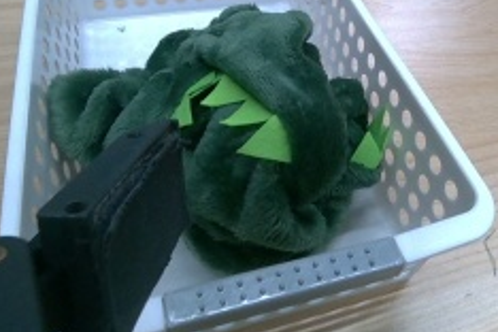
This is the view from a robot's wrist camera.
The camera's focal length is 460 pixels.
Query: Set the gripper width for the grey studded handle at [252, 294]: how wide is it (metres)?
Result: 0.014 metres.
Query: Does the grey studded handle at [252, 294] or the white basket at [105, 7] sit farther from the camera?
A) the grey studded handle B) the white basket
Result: B) the white basket
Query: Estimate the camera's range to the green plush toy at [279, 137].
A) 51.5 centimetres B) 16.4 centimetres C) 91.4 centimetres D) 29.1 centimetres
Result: B) 16.4 centimetres
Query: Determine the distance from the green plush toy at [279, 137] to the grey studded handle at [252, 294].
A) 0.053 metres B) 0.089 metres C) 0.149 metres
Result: A) 0.053 metres
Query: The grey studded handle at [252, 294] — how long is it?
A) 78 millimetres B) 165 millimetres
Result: A) 78 millimetres
